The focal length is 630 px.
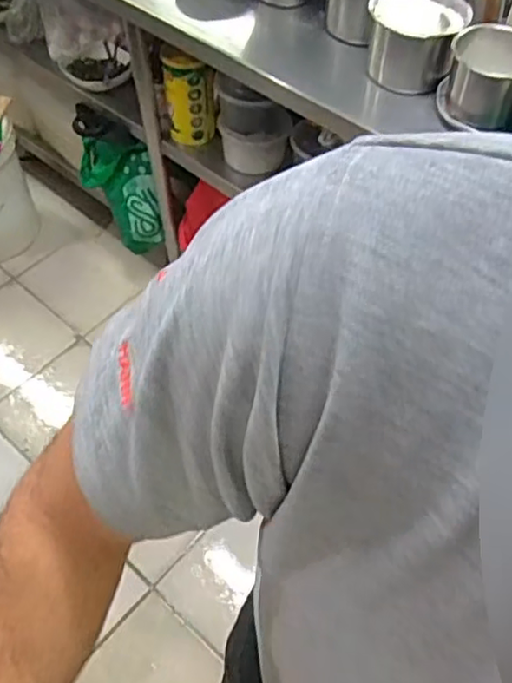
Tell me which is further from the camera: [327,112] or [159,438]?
[327,112]

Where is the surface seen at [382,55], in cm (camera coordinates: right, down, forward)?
(17.5, -39.6, 85.3)

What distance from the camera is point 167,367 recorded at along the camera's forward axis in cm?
22.3

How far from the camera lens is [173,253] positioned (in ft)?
5.28

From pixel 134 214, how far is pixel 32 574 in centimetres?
130.9

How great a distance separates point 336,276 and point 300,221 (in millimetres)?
20

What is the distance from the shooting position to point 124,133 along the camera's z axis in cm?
140.8

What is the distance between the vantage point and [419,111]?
0.90 meters

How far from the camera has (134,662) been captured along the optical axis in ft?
3.96

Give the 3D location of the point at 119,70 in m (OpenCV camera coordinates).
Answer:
(-0.310, -0.616, 1.421)

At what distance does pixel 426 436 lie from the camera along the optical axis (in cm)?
17.8

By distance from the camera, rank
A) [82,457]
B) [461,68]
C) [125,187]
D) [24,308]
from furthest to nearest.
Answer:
[24,308] → [125,187] → [461,68] → [82,457]

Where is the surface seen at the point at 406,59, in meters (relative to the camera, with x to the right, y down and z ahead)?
(0.206, -0.387, 0.841)

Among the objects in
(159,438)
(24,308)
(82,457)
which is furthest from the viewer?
(24,308)

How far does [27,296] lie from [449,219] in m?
1.77

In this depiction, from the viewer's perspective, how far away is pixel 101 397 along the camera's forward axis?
270mm

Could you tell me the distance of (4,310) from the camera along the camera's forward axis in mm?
1769

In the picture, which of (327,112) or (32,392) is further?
(32,392)

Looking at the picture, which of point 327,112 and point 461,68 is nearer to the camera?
point 461,68

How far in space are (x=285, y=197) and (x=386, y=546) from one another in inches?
4.48

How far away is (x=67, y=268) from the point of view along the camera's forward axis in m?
1.78

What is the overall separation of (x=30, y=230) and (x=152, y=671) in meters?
1.18

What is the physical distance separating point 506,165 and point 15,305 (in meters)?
1.78
